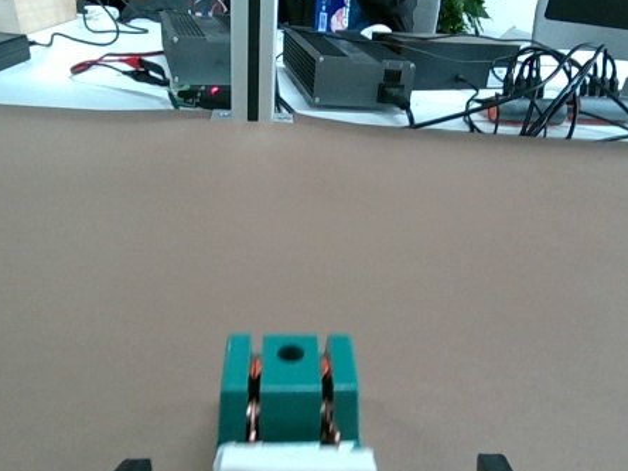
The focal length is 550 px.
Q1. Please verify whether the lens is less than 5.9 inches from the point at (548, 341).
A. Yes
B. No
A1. B.

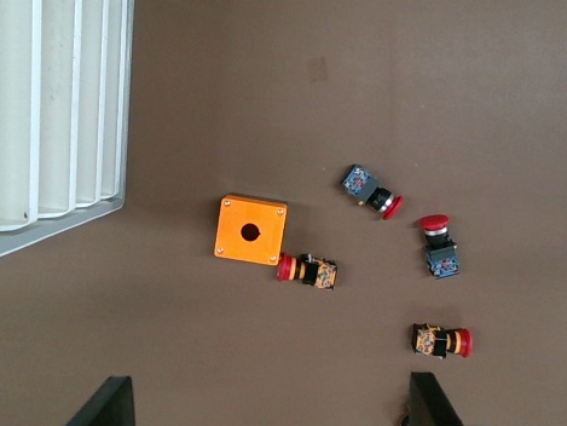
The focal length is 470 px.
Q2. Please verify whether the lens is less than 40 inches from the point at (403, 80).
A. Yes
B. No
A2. A.

